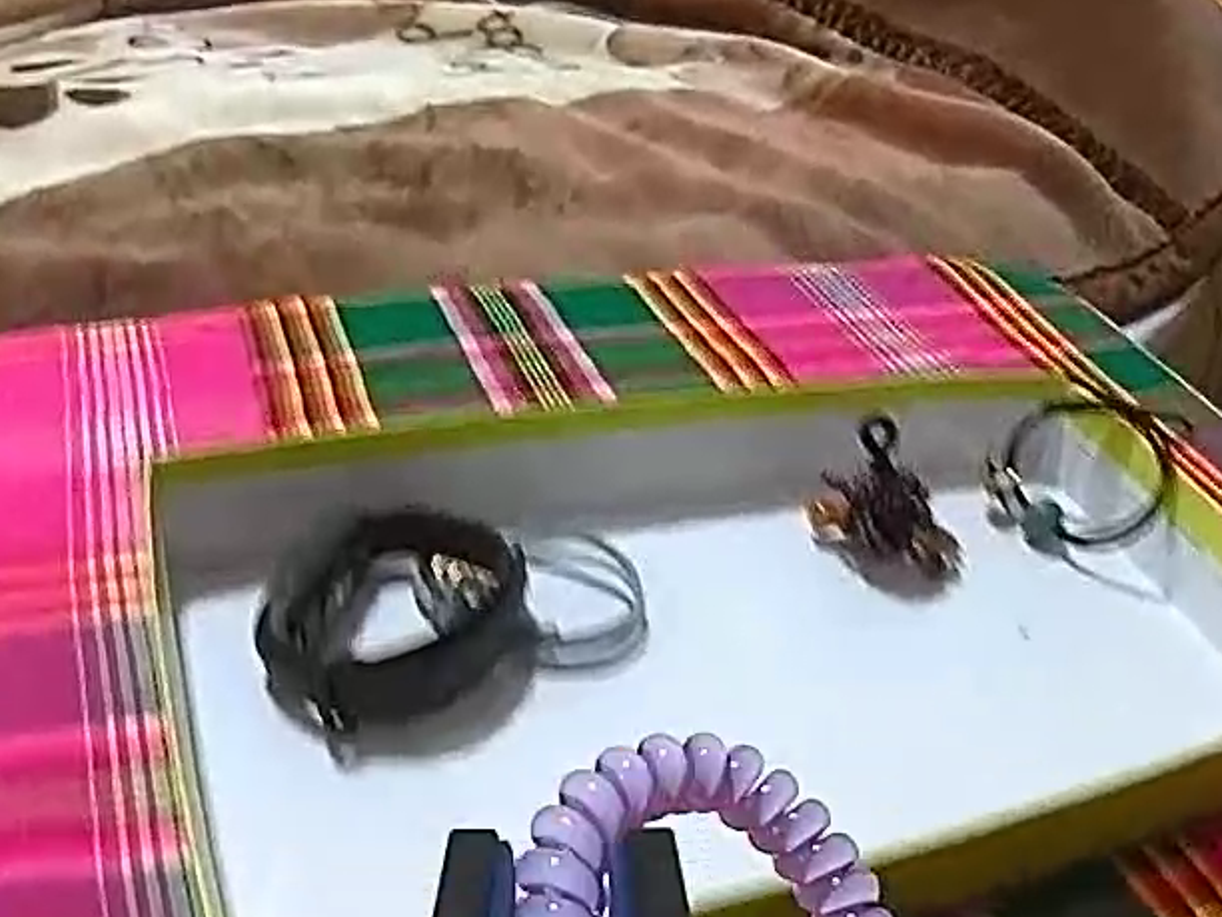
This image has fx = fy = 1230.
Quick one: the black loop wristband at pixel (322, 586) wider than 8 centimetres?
no
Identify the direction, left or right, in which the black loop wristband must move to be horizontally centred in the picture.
right
